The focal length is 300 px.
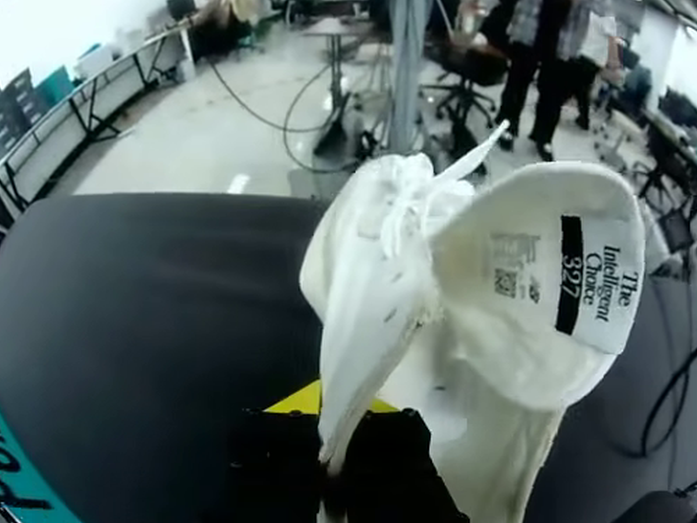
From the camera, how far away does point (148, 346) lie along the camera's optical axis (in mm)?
211

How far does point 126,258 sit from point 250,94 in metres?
2.49

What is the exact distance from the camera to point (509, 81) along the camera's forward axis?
4.631ft

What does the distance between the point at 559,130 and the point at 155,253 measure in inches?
119.58

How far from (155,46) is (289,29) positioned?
2.35 meters

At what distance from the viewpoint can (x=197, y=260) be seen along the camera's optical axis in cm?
26.3

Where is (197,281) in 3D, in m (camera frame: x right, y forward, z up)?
(-0.141, 0.250, -0.018)

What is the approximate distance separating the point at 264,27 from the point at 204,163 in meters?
3.55

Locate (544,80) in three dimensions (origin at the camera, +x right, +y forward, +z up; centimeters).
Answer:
(126.7, 130.5, 116.3)

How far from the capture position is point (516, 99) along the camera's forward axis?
146.3 cm

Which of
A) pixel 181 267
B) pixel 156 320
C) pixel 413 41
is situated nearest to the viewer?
pixel 156 320

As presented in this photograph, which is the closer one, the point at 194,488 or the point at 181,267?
the point at 194,488

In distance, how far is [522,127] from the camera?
1834mm

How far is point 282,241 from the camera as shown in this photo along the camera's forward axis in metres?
0.27

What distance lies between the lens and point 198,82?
2.53m

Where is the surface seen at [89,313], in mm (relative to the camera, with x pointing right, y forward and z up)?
(-282, 226, -55)

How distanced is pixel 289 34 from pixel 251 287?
4.97 meters

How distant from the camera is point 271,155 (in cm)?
162.4

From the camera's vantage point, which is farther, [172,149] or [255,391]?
[172,149]

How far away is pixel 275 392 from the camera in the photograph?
19.4cm

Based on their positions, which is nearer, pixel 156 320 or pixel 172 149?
pixel 156 320

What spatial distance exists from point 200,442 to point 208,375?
0.181ft

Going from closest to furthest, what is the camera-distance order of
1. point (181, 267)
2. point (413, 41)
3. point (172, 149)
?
point (181, 267) → point (413, 41) → point (172, 149)
